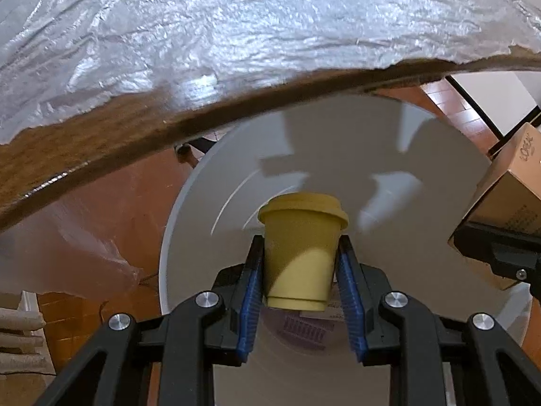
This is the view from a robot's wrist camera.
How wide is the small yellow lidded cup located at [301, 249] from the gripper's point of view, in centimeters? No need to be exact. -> Around 3 cm, I'd say.
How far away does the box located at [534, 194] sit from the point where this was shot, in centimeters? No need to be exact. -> Looks like 9 cm.
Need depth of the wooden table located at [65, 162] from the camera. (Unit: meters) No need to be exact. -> Its depth is about 0.06 m.
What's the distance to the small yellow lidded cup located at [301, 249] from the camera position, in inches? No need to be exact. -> I'd say 4 in.
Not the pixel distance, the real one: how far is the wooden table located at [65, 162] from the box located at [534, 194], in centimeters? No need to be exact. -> About 16 cm.
